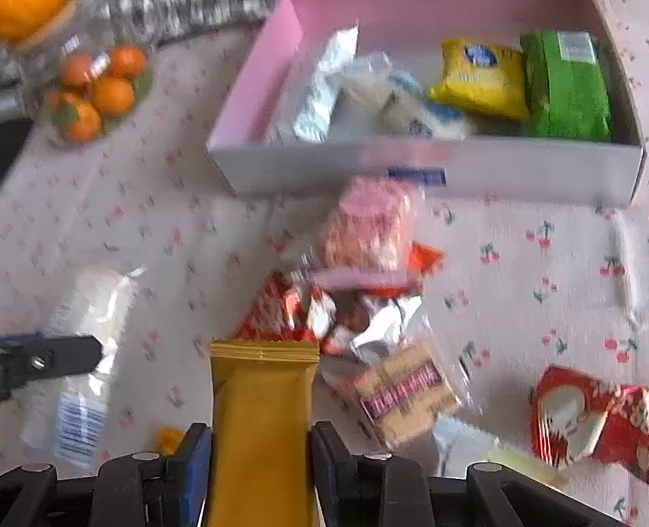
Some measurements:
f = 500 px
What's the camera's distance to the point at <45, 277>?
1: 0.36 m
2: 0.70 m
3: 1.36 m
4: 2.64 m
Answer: 1
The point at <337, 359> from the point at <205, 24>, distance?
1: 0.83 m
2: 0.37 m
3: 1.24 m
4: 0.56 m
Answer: 2
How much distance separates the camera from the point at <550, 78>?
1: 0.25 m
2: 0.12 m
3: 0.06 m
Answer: 1
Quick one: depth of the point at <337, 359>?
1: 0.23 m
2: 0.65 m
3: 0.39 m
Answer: 1
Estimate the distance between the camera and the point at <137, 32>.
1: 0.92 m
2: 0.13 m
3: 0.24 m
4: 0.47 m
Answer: 4
